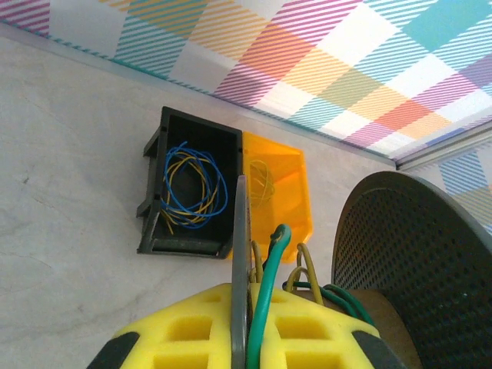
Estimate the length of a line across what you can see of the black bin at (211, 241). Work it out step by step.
True size: about 18.0 cm
Edges: (182, 253), (197, 118)
Apparent size = sqrt((197 - 182)^2 + (253 - 118)^2) = 136 px
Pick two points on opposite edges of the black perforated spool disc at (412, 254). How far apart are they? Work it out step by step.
True size: about 5.6 cm
Edges: (412, 177), (412, 338)
Apparent size = 338 - 177 = 161 px
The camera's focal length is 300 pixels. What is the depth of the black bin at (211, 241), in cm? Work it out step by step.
Depth = focal length * true size / apparent size = 300 * 18.0 / 136 = 39.7 cm
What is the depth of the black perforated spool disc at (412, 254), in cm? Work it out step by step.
Depth = focal length * true size / apparent size = 300 * 5.6 / 161 = 10.4 cm
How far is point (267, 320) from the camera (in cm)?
6.8
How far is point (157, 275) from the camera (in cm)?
39.0
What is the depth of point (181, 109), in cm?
49.2
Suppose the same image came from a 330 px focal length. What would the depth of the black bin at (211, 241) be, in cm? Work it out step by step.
Depth = focal length * true size / apparent size = 330 * 18.0 / 136 = 43.7 cm
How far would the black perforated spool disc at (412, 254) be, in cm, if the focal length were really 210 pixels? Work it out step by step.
Depth = focal length * true size / apparent size = 210 * 5.6 / 161 = 7.3 cm
